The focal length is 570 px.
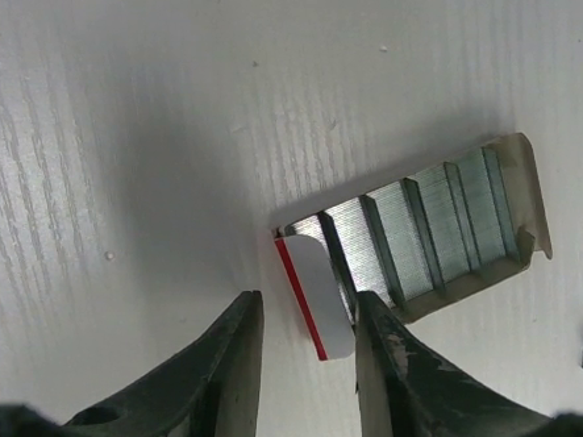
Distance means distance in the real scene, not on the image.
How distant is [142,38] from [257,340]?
7.5 centimetres

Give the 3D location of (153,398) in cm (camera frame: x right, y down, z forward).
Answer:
(-2.0, 2.6, 8.1)

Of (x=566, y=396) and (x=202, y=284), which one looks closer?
(x=202, y=284)

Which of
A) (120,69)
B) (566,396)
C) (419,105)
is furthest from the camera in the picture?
(566,396)

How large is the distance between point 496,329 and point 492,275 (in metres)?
0.024

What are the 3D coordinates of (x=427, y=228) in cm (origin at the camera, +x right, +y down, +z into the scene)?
(3.8, 0.3, 15.8)

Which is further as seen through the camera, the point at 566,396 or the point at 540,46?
the point at 566,396

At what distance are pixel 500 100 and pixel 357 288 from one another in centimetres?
6.8

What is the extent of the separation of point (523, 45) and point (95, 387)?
0.493 ft

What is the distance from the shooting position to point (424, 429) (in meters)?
0.062

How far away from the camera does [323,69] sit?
0.482 ft

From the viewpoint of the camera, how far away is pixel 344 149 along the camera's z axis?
15.3 centimetres

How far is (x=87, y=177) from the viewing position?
139 millimetres

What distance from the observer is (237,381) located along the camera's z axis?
9.6 centimetres

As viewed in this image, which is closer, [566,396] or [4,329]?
[4,329]

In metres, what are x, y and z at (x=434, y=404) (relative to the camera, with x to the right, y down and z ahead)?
(0.020, 0.025, 0.076)

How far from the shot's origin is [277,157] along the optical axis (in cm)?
14.9

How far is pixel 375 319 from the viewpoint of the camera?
0.117 metres

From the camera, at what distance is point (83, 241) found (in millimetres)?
142

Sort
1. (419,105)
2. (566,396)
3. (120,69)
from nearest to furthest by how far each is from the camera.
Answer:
(120,69)
(419,105)
(566,396)

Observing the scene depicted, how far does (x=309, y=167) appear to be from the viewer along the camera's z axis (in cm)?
15.2

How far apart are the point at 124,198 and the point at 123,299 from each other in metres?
0.026

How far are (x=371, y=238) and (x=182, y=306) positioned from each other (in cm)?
5.4
